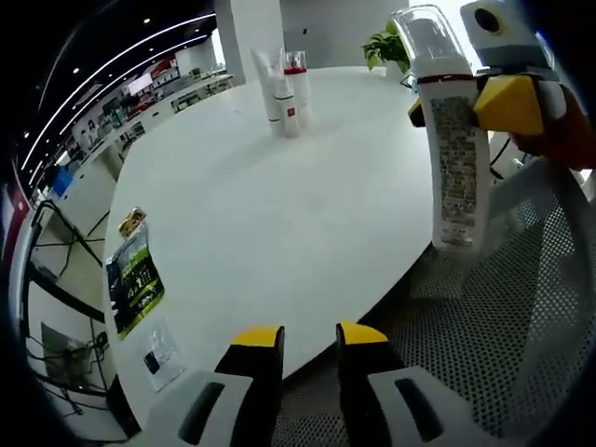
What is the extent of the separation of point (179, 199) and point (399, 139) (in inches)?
15.72

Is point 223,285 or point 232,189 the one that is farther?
point 232,189

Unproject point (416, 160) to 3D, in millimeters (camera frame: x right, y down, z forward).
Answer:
(180, -122, 270)

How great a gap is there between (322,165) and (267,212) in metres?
0.110

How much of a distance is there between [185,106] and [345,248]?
444.4 centimetres

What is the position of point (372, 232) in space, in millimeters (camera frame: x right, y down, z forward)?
(69, -3, 197)

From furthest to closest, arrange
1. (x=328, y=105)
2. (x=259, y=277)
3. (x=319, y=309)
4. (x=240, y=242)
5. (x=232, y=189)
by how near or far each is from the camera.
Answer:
(x=328, y=105)
(x=232, y=189)
(x=240, y=242)
(x=259, y=277)
(x=319, y=309)

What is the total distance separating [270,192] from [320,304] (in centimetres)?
15.2

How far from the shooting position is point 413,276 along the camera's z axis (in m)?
0.168

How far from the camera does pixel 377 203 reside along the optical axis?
0.720 feet

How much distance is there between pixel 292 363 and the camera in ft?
0.433

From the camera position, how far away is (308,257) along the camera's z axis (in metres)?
0.187

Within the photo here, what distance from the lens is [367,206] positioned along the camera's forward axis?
8.58 inches

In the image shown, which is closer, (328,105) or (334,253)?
(334,253)

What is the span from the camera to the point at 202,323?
0.153 m

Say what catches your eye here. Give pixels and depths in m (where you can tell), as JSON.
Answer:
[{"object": "small clear packet", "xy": [159, 354]}, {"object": "mesh chair seat", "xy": [493, 344]}, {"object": "white bench", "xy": [279, 214], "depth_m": 0.220}]

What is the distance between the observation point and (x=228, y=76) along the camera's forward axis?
1631mm

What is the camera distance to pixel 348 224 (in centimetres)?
20.5
